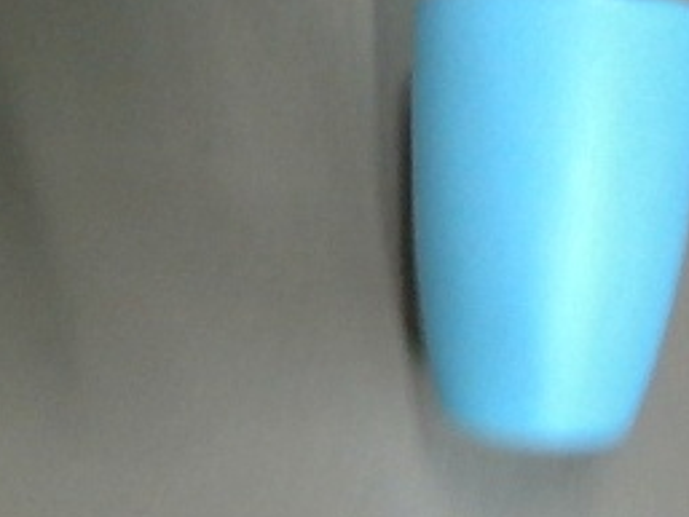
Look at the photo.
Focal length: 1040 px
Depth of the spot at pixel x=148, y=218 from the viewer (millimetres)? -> The depth is 298 mm.
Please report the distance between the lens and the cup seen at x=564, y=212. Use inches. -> 9.6 in or so.
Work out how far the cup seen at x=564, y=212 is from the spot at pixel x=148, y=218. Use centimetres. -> Somewhere around 11.7 cm.
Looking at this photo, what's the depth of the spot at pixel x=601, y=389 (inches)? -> Its depth is about 10.2 in.
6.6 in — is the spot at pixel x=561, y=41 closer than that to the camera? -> no
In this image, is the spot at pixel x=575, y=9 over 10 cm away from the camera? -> yes
